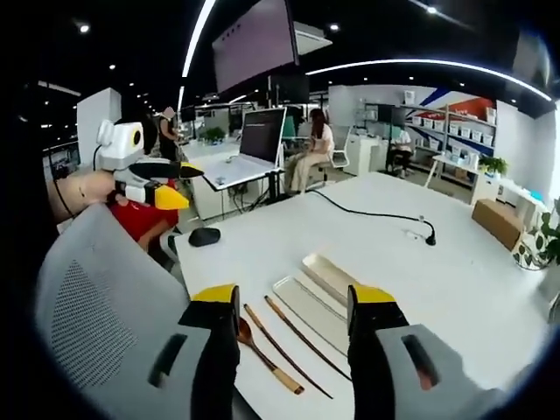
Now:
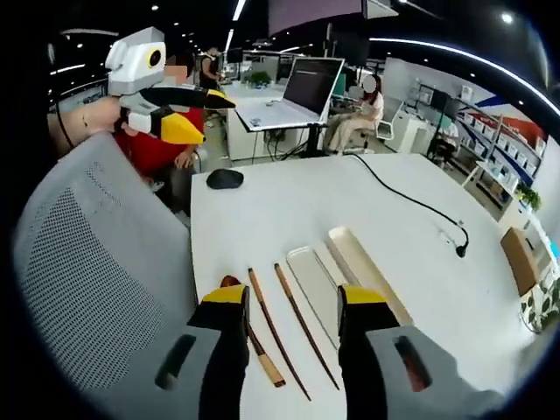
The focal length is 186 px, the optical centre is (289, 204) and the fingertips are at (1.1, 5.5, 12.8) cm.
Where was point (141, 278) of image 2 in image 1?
[145, 334]
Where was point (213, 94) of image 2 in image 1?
[185, 165]
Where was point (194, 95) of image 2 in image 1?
[171, 168]
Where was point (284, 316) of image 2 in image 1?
[285, 336]
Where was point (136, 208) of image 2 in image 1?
[137, 269]
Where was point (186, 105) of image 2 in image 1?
[165, 177]
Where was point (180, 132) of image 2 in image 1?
[171, 200]
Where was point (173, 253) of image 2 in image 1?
[175, 305]
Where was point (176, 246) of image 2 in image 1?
[174, 301]
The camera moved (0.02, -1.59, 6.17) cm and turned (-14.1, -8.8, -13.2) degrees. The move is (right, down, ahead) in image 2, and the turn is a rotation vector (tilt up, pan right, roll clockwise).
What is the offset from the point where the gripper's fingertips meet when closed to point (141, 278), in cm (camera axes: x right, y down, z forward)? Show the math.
Same point in image 1: (145, 334)
Lens distortion: too large to triangulate
Depth ≈ 16.2 cm
Right of the camera ≈ -18.5 cm
Down from the camera ≈ 9.2 cm
From the fingertips = (right, down, depth) − fingertips = (-18.5, 9.2, 16.2) − (1.1, 5.5, 12.8) = (-19.6, 3.7, 3.4) cm
Would the fingertips close on that exact spot? no
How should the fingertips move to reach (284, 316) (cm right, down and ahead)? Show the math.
Same point in image 1: (285, 336)
Lens distortion: too large to triangulate
Depth ≈ 23.7 cm
Right of the camera ≈ -0.8 cm
Down from the camera ≈ 16.4 cm
From the fingertips = (right, down, depth) − fingertips = (-0.8, 16.4, 23.7) − (1.1, 5.5, 12.8) = (-1.9, 10.9, 10.9) cm
Would the fingertips close on that exact spot? no
